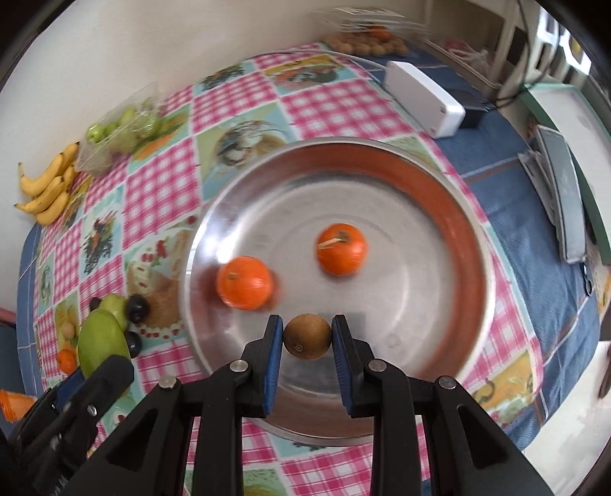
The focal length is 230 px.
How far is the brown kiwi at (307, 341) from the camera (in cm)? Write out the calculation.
Actual size ≈ 2.5 cm
Edges: (307, 313), (307, 359)
Size in the image = 359 - 313 = 46 px
Depth = focal length * actual size / size in the image = 230 * 2.5 / 46 = 12.5 cm
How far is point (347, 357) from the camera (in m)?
0.084
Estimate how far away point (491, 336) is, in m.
0.142
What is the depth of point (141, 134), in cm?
24.9
